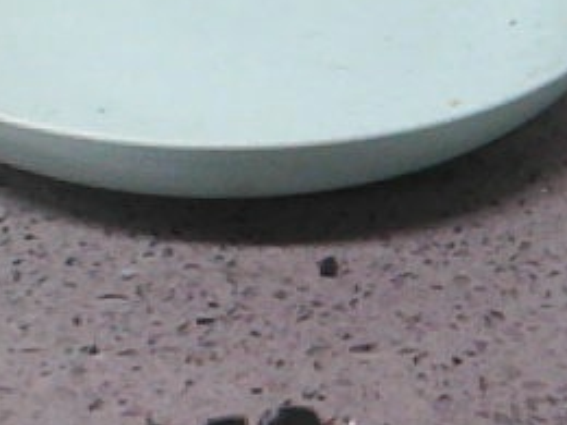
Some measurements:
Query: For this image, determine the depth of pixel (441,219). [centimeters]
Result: It's about 21.9 cm away.
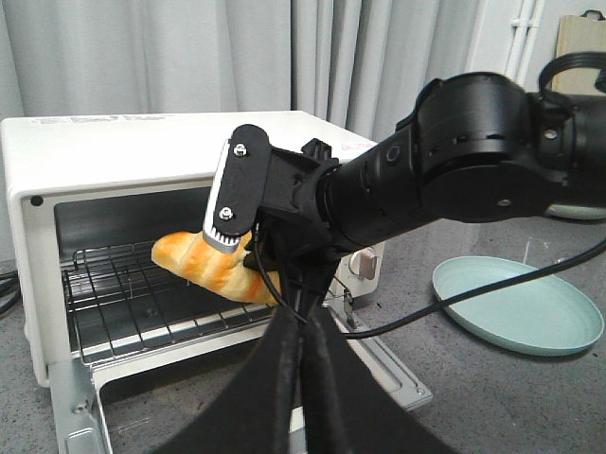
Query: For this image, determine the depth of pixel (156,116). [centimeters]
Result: It's about 52.9 cm away.
